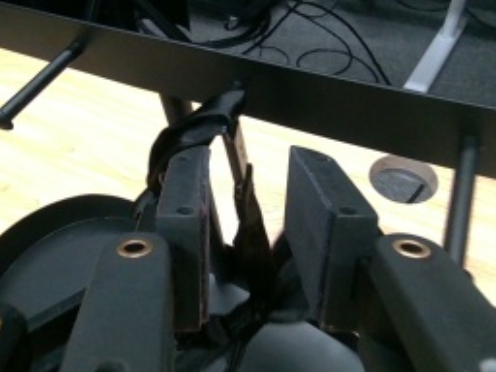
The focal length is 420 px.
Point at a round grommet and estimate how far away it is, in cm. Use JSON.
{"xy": [402, 177], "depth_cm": 32.7}
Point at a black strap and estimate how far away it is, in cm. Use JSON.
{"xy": [248, 214], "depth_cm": 14.7}
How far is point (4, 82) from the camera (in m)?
0.491
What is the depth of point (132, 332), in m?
0.053
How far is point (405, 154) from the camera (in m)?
0.121
